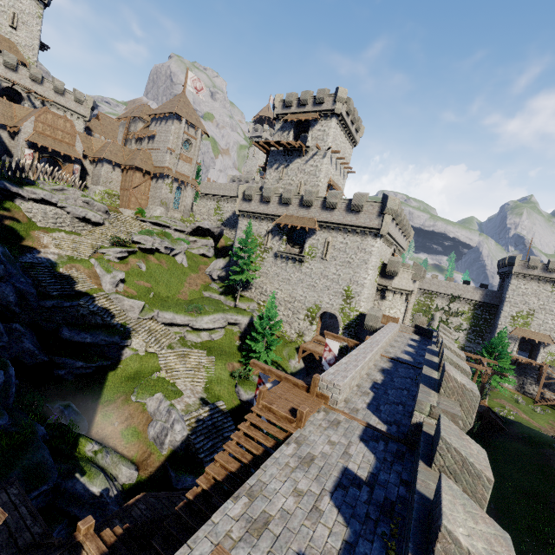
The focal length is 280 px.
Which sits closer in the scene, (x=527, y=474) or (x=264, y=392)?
(x=264, y=392)

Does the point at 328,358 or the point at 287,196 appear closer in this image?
the point at 328,358

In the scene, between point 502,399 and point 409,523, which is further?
point 502,399

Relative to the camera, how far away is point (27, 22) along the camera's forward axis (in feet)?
147

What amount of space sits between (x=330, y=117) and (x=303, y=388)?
38.7 metres

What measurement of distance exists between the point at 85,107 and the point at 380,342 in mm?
61752

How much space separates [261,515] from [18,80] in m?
62.9

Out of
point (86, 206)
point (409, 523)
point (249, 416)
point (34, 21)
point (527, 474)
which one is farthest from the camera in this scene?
point (34, 21)

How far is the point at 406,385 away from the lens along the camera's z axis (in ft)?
49.9

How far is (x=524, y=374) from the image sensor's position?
4831 centimetres

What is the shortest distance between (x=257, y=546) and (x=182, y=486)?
14719 mm

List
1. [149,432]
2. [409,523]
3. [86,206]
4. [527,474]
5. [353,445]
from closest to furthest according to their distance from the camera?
[409,523] → [353,445] → [149,432] → [527,474] → [86,206]

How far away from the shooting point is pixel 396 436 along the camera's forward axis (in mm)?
10156

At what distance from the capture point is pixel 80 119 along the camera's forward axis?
49.4 metres

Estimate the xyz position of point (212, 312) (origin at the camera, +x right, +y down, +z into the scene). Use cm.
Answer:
(-712, 382, 3017)

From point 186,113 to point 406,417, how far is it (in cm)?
4936

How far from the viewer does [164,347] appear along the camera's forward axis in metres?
26.2

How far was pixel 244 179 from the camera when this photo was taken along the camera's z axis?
79.6 meters

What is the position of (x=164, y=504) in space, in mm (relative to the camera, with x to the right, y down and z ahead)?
(-4922, 9864, 12070)

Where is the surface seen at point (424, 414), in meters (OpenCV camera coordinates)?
(5.08, 4.75, 9.59)

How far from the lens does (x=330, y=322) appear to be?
46750 mm

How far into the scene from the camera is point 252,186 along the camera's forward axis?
37.3 m

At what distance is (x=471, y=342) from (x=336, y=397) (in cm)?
5665
